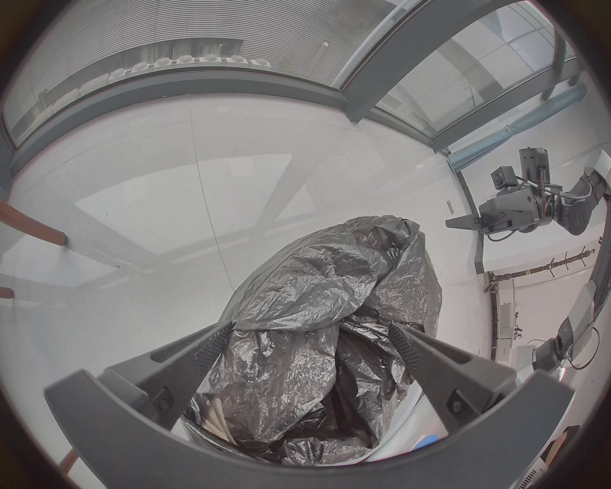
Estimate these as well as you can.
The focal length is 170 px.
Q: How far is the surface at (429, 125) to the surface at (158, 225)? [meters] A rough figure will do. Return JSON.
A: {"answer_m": 1.94}
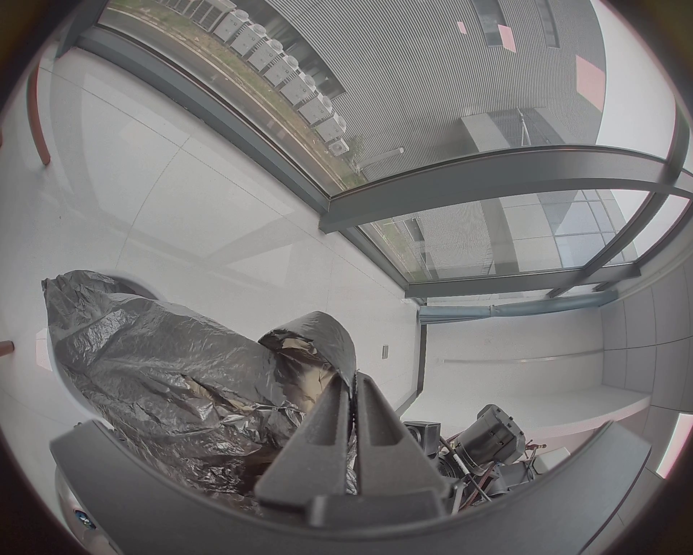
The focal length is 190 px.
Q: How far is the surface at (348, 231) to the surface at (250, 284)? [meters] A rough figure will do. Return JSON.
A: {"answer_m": 0.63}
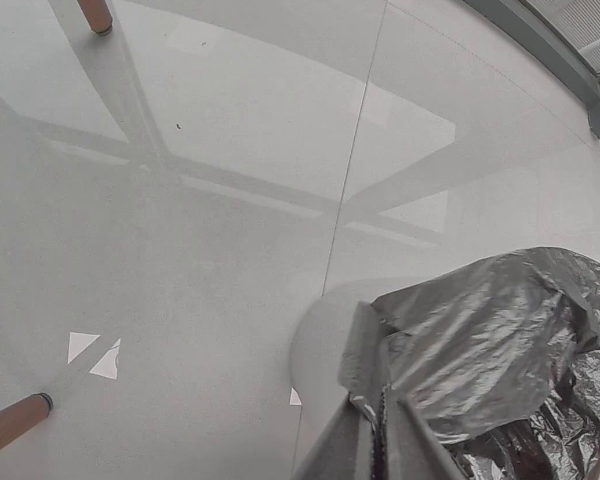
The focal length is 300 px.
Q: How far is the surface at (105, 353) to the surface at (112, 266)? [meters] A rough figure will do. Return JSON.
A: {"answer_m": 0.09}
